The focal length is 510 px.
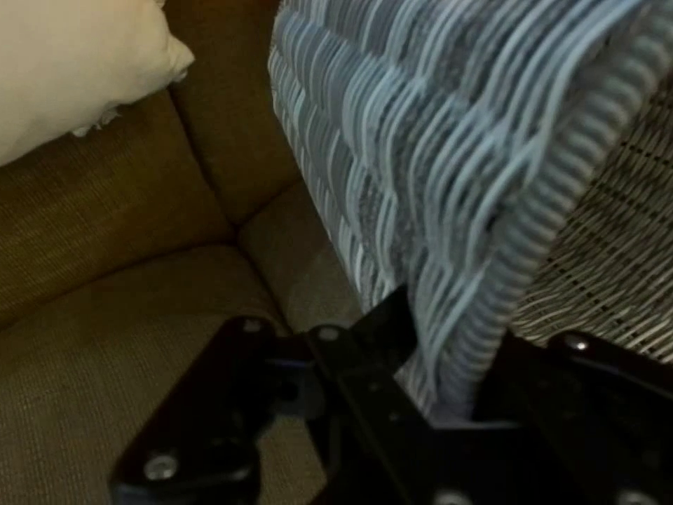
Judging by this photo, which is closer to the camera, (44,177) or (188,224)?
(44,177)

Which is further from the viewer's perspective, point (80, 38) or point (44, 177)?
point (44, 177)

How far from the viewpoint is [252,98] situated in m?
0.523

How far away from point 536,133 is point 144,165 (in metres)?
0.467

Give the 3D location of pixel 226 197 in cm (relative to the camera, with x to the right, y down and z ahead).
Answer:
(-12.2, -6.1, 56.5)

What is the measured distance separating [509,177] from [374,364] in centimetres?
4.6

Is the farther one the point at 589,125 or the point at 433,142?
the point at 433,142

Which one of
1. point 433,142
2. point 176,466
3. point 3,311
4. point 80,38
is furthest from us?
point 3,311

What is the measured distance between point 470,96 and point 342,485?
0.257 feet

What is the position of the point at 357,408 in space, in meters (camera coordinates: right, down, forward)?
(0.004, 0.028, 0.093)

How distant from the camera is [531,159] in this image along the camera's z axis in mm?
93

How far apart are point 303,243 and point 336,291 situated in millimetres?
75

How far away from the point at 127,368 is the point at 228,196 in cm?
21.1

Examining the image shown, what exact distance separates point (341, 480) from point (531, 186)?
60mm

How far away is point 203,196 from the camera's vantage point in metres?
0.546

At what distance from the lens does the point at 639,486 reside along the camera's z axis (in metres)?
0.073

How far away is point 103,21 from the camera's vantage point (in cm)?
33.5

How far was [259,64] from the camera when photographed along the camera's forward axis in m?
0.508

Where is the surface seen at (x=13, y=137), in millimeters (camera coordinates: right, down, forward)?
(-216, -77, 338)

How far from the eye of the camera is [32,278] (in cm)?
49.3

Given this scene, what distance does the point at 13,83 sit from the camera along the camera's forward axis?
1.017ft

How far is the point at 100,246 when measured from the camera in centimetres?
51.2

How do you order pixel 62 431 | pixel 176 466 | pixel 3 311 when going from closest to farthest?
pixel 176 466 < pixel 62 431 < pixel 3 311
